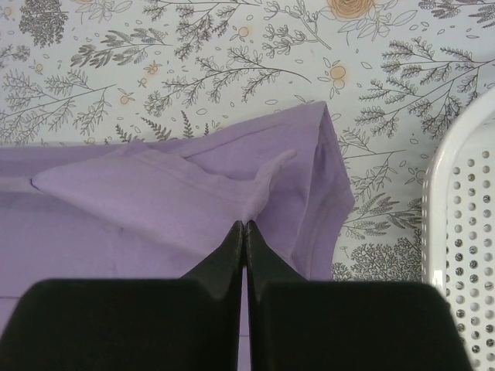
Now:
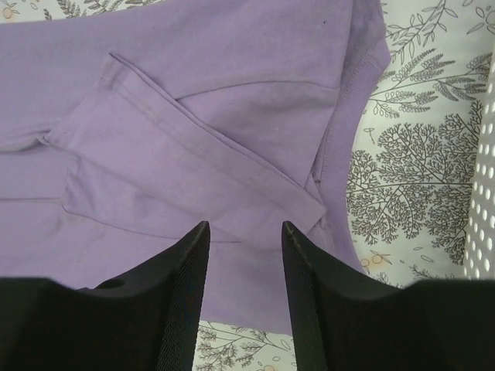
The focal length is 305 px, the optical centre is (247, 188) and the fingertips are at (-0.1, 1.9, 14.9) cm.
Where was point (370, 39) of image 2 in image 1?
[339, 189]
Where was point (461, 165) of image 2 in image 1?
[413, 274]
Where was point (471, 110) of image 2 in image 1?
[414, 235]
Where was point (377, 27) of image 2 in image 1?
[343, 182]
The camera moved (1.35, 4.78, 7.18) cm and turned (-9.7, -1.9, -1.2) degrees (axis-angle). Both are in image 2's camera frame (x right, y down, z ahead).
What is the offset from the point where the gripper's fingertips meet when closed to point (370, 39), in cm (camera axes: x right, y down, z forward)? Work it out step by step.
In image 1: (339, 189)
Lens distortion: small
Corrected for the turn = (339, 189) rotated by (9.7, 1.9, 1.2) degrees = (352, 139)
Disparity in y = 139 − 39 = 100 px
Pixels from centre = 139 − 188 = -49 px
Depth = (focal length × move down − pixels from centre × move ahead) ÷ disparity = (305 × 4.78 − (-49) × 7.18) ÷ 100 = (1457.9 − (-351.82)) ÷ 100 = 1809.72 ÷ 100 = 18.1 cm
Right of the camera ≈ 7.4 cm
Down from the camera ≈ -9.0 cm
From the fingertips = (right, down, depth) − fingertips = (7.4, -9.0, 18.1) − (-0.1, 1.9, 14.9) = (7.5, -10.9, 3.2) cm
Is that point where the fingertips would close? no
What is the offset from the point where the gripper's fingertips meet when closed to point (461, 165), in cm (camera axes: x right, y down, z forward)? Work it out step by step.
In image 1: (413, 274)
Lens distortion: small
Corrected for the turn = (413, 274) rotated by (9.7, 1.9, 1.2) degrees = (419, 225)
Disparity in y = 225 − 165 = 60 px
Pixels from centre = 225 − 188 = 37 px
Depth = (focal length × move down − pixels from centre × move ahead) ÷ disparity = (305 × 4.78 − 37 × 7.18) ÷ 60 = (1457.9 − 265.66) ÷ 60 = 1192.24 ÷ 60 = 19.9 cm
Right of the camera ≈ 14.2 cm
Down from the camera ≈ -1.6 cm
From the fingertips = (right, down, depth) − fingertips = (14.2, -1.6, 19.9) − (-0.1, 1.9, 14.9) = (14.3, -3.5, 5.0) cm
Is that point where the fingertips would close? no
